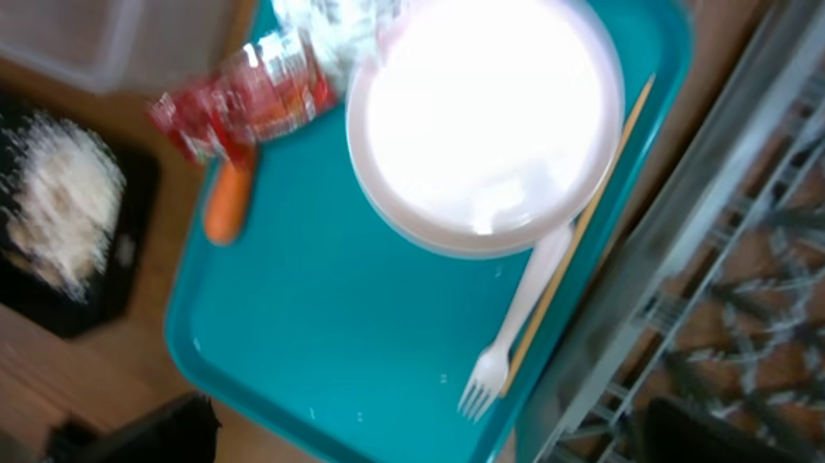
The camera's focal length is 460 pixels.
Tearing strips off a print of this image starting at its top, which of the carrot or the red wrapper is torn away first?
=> The red wrapper
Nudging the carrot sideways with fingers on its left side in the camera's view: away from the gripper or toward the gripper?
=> Toward the gripper
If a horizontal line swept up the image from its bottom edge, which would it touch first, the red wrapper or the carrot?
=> The carrot
